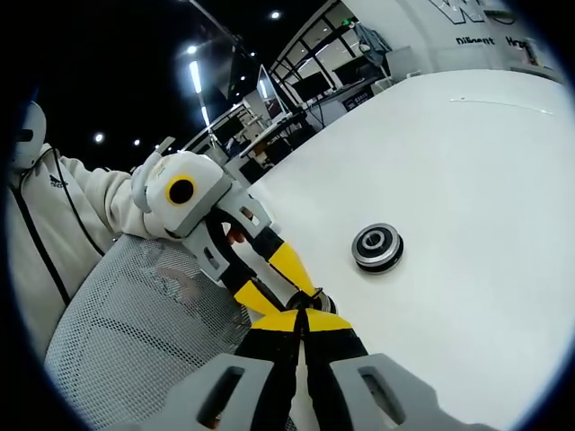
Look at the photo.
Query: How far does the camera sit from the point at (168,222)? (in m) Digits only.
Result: 0.144
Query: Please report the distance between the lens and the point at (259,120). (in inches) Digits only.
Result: 142.8
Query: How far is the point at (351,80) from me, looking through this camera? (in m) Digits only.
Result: 2.316
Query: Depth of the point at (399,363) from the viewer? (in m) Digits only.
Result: 0.079
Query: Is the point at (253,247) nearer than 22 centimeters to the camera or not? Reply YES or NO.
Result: YES
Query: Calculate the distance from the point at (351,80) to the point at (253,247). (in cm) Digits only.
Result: 326.0
